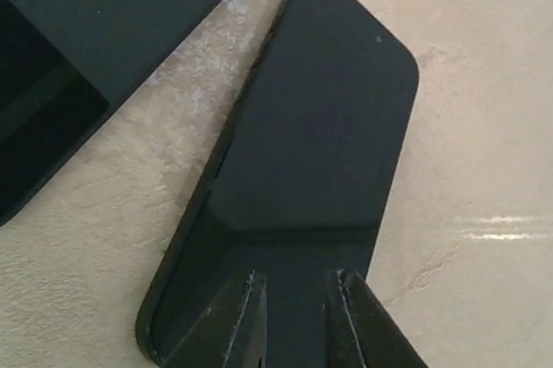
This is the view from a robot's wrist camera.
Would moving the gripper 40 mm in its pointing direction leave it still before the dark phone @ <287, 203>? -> yep
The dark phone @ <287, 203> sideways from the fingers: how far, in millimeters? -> left by 3 mm
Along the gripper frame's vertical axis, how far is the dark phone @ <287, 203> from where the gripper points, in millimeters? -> down by 24 mm
